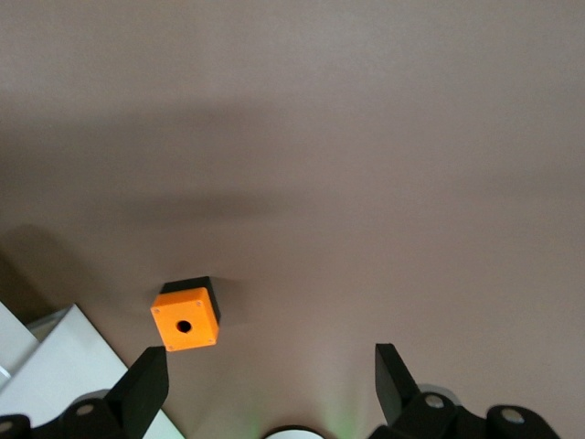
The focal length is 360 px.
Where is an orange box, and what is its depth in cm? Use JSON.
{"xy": [186, 311], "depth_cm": 48.0}
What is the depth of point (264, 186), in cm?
48.5
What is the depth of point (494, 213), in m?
0.516
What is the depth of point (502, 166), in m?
0.490
